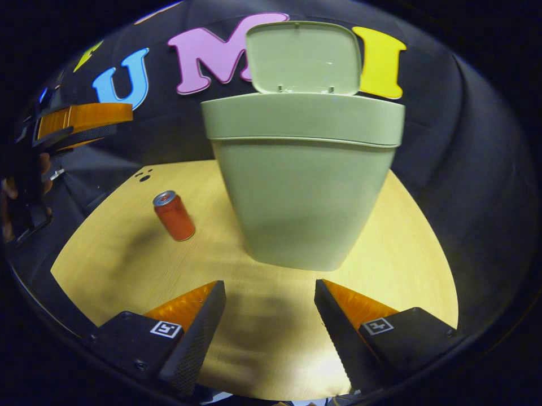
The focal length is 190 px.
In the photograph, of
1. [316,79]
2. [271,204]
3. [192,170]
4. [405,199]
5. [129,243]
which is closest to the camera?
[271,204]

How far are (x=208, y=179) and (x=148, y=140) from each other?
354mm

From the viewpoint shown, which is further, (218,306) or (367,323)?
(218,306)

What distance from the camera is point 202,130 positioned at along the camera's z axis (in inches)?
21.63

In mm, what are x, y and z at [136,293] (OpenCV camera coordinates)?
(-268, 202, 241)

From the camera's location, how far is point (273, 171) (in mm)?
168

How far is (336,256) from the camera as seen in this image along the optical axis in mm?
240

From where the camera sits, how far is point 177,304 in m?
0.091

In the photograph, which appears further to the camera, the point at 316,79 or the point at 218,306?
the point at 316,79

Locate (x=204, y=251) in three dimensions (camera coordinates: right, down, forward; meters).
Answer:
(-0.133, 0.110, 0.332)

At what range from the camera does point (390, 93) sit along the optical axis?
0.332 metres

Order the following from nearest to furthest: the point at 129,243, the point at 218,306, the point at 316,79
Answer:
the point at 218,306
the point at 316,79
the point at 129,243

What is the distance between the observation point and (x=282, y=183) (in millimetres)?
175

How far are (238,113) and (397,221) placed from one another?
1.304 feet

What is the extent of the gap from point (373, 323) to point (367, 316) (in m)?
0.017

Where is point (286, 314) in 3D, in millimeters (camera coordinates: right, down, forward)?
(24, 185, 218)

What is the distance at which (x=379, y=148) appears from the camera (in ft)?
0.414

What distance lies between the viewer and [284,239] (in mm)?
238

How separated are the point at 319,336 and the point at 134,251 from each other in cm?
43.7

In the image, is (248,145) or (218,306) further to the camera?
(248,145)

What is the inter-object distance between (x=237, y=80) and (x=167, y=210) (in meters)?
0.421

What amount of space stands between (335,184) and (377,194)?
5.4cm

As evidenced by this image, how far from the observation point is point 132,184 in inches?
24.87
